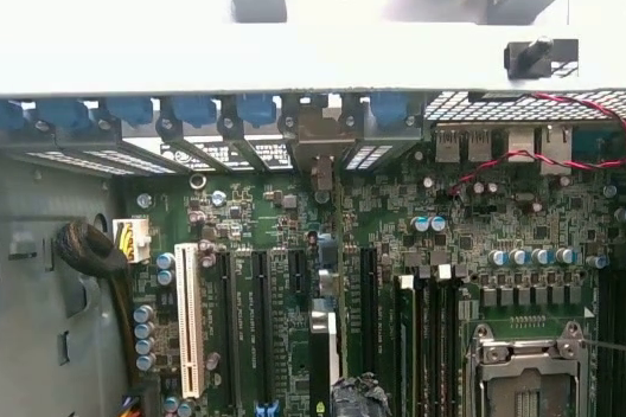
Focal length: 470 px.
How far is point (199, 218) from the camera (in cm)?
26.1
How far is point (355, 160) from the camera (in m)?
0.217
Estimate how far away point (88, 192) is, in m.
0.233
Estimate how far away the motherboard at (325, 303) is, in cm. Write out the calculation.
Physical size ≈ 27.4 cm
Edges: (135, 303), (600, 303)
Size in the image = 600 − 135 = 465 px
Depth = focal length × physical size / size in the image = 470 × 27.4 / 465 = 27.7 cm
